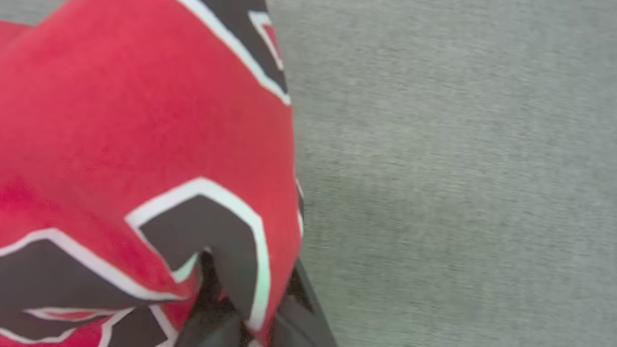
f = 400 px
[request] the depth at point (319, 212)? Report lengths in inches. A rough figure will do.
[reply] Estimated at 6 inches.
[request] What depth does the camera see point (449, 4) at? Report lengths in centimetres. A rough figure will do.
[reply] Looks like 20 centimetres.
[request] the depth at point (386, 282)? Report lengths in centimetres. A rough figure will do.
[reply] It's about 17 centimetres away.
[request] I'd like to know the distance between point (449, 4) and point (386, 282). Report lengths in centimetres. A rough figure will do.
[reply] It comes to 13 centimetres.
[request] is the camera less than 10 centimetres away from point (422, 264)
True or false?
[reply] false
